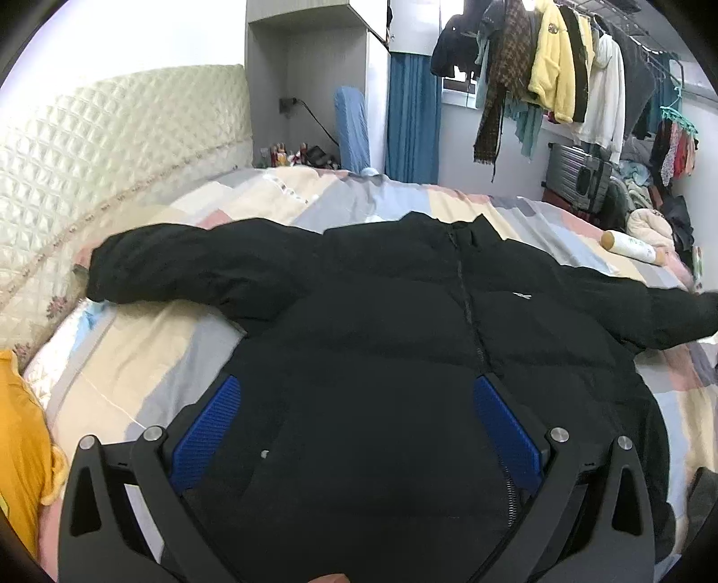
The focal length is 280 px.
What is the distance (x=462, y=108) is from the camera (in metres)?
1.610

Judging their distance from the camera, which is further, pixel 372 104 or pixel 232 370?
pixel 372 104

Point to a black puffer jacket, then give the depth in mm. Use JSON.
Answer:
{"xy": [404, 341], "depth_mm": 294}

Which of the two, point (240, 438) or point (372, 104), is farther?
point (372, 104)

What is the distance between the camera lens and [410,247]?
44.4cm

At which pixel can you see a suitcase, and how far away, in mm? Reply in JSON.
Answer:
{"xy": [579, 180], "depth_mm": 1254}

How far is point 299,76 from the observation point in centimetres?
106.4

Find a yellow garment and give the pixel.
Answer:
[18, 449]

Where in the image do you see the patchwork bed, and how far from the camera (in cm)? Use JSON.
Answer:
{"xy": [148, 350], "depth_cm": 29.7}

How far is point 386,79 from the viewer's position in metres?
1.380

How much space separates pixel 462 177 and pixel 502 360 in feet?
6.925

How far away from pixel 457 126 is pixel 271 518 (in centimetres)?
230.5

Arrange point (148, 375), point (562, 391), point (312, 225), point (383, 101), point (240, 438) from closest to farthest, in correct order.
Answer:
point (240, 438)
point (562, 391)
point (148, 375)
point (312, 225)
point (383, 101)

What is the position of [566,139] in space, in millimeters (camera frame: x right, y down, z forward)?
(1700, -1263, 1465)

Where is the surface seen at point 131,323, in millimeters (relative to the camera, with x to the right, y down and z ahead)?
(-341, 41, 317)

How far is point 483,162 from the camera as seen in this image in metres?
1.199

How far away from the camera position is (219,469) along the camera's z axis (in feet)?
0.566

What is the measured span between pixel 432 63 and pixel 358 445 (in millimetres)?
1854

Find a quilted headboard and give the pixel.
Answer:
[90, 162]

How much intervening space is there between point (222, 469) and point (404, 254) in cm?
38.1

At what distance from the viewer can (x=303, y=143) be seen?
1.212m

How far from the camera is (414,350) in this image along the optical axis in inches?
11.17
